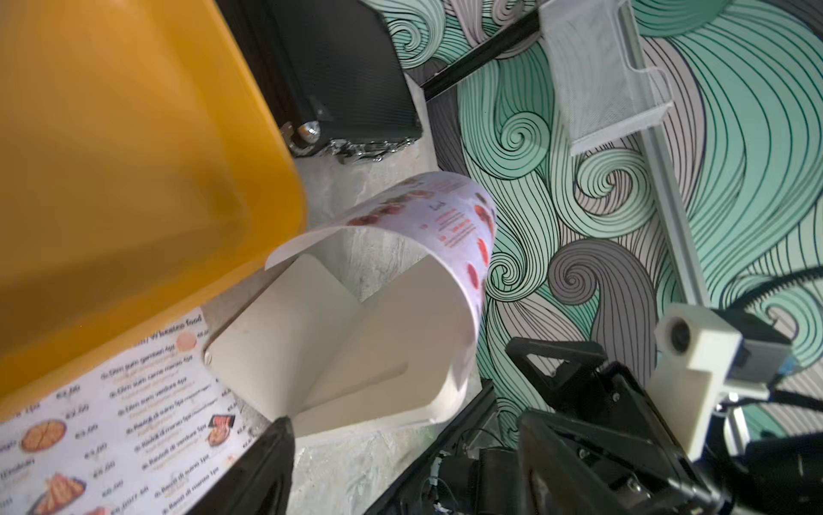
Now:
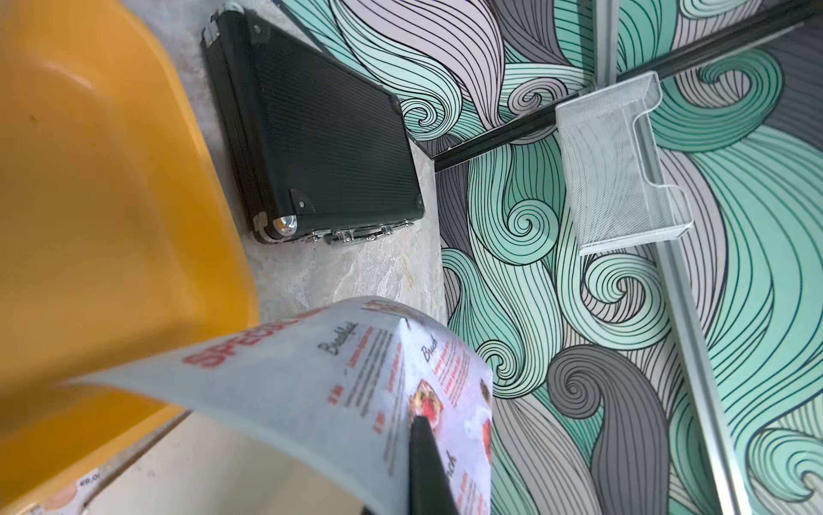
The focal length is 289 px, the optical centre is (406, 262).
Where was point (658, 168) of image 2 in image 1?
[640, 55]
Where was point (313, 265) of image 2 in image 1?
[331, 182]
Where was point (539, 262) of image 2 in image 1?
[533, 172]
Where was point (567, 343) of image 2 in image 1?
[564, 241]
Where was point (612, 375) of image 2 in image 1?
[605, 260]
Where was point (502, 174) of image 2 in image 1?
[491, 92]
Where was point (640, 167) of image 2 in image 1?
[623, 55]
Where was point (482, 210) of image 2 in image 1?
[475, 131]
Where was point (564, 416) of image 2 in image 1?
[564, 305]
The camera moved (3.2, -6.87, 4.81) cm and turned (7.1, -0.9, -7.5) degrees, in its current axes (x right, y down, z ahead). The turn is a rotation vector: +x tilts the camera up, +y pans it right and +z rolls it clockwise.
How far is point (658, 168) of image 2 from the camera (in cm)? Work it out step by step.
Same point in image 1: (640, 55)
Lens distortion: small, but non-square pixels can throw off triangulation
Depth ≈ 47.9 cm
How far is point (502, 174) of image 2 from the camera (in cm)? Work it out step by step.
Same point in image 1: (491, 92)
Lens distortion: small, but non-square pixels can throw off triangulation
Depth ≈ 68.1 cm
